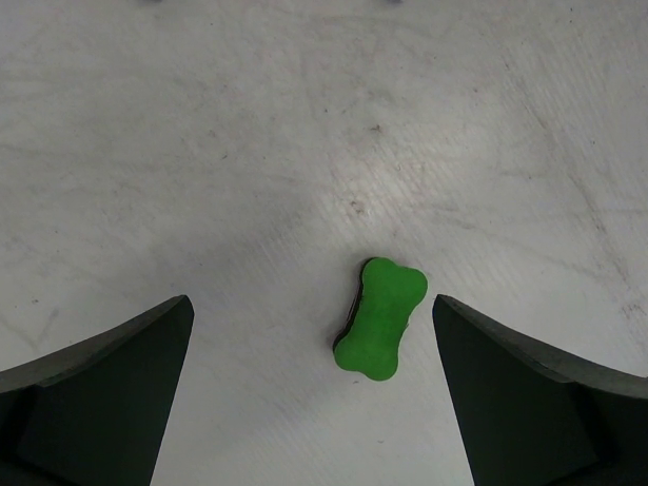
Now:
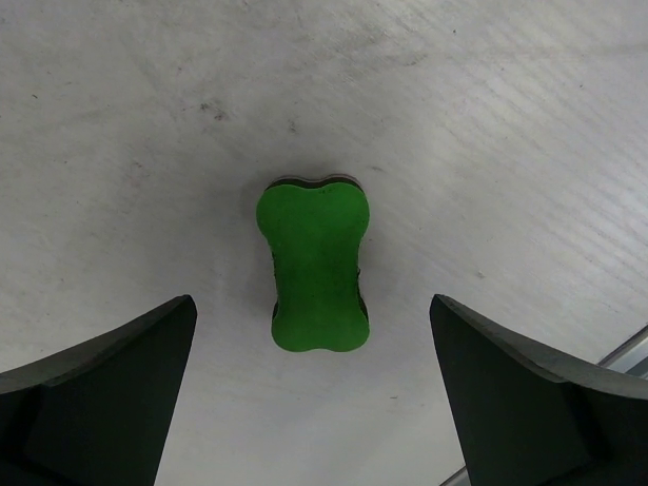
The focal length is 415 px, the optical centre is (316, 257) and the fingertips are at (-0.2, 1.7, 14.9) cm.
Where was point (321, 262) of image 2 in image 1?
[388, 312]
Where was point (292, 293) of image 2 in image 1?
[362, 326]
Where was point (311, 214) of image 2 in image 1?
[395, 280]
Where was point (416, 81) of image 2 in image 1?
[465, 237]
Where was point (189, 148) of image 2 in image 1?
[332, 220]
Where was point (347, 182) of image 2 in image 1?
[419, 272]
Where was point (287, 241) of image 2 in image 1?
[374, 291]
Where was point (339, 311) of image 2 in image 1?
[385, 348]
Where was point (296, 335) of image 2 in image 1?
[350, 357]
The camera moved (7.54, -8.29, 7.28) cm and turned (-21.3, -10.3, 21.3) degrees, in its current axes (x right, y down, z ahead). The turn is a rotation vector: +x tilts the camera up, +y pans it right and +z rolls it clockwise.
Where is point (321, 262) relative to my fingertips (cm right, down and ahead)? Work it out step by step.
Same point in image 1: (388, 312)
Lens distortion: small
With the camera's turn undone = (388, 312) rotated by (21.3, 10.3, -21.3) degrees = (458, 109)
Parallax in y = 109 − 262 = -153 px
Pixels from centre = 109 − 257 = -148 px
Depth = (focal length × move down − pixels from centre × move ahead) ÷ parallax = (415 × (-8.29) − (-148) × 7.28) ÷ (-153) = (-3440.35 − (-1077.44)) ÷ (-153) = -2362.91 ÷ (-153) = 15.4 cm
Right of the camera = (x − centre x) × depth ÷ focal length = (321 − 316) × 15.4 ÷ 415 = 0.2 cm
Down from the camera = (y − centre y) × depth ÷ focal length = (262 − 257) × 15.4 ÷ 415 = 0.2 cm
Offset = (right, down, depth) − fingertips = (0.2, 0.2, 15.4) − (-0.2, 1.7, 14.9) = (0.4, -1.5, 0.5) cm
Would closing now pinch that exact spot? maybe
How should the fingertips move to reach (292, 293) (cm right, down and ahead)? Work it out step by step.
Same point in image 1: (362, 326)
Lens distortion: small
With the camera's turn undone = (362, 326) rotated by (21.3, 10.3, -21.3) degrees = (434, 135)
Parallax in y = 135 − 293 = -158 px
Pixels from centre = 135 − 257 = -122 px
Depth = (focal length × move down − pixels from centre × move ahead) ÷ parallax = (415 × (-8.29) − (-122) × 7.28) ÷ (-158) = (-3440.35 − (-888.16)) ÷ (-158) = -2552.19 ÷ (-158) = 16.2 cm
Right of the camera = (x − centre x) × depth ÷ focal length = (292 − 316) × 16.2 ÷ 415 = -0.9 cm
Down from the camera = (y − centre y) × depth ÷ focal length = (293 − 257) × 16.2 ÷ 415 = 1.4 cm
Offset = (right, down, depth) − fingertips = (-0.9, 1.4, 16.2) − (-0.2, 1.7, 14.9) = (-0.7, -0.3, 1.3) cm
Would closing now pinch that exact spot? maybe
